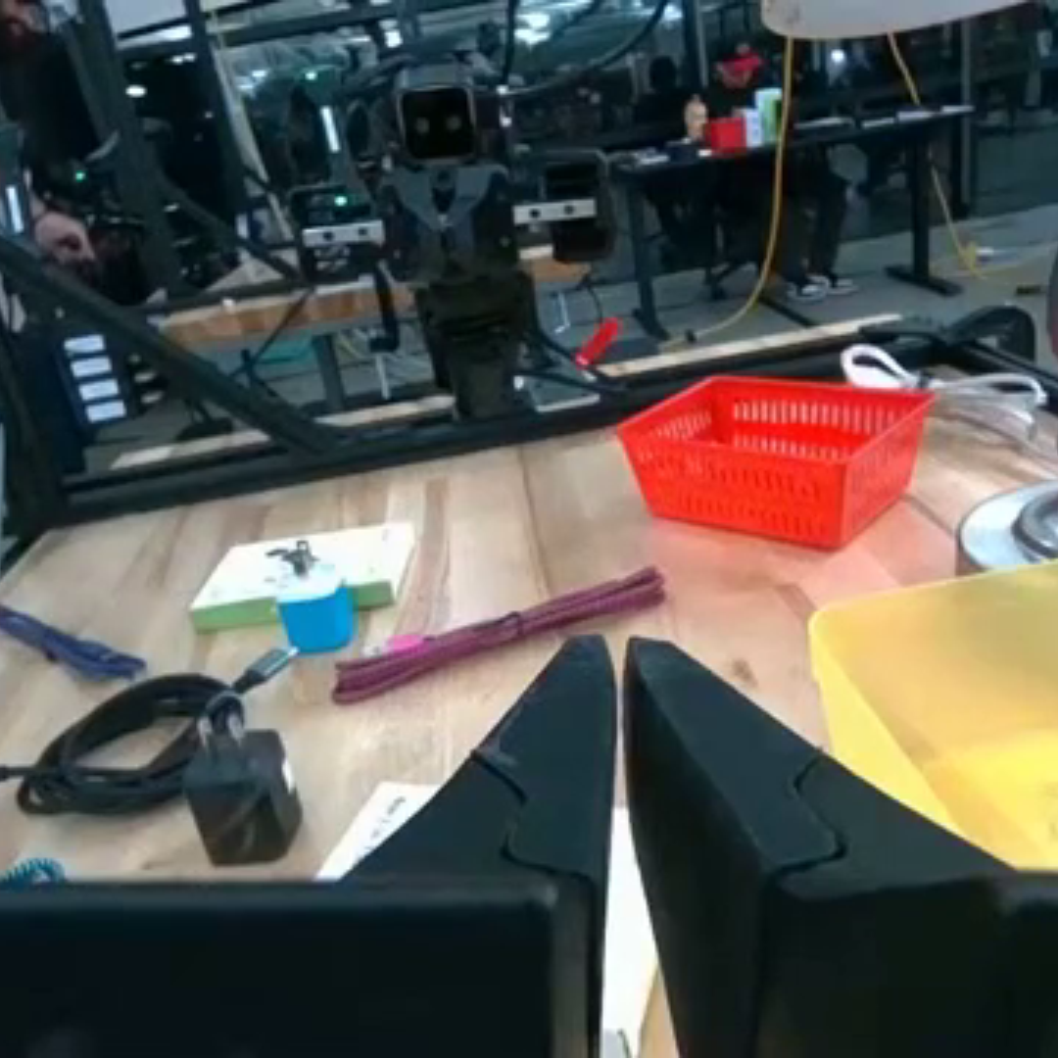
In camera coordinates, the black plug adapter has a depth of 33.9 cm.
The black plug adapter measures 3.7 cm across.
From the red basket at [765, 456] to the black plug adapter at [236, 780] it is 30.4 cm.
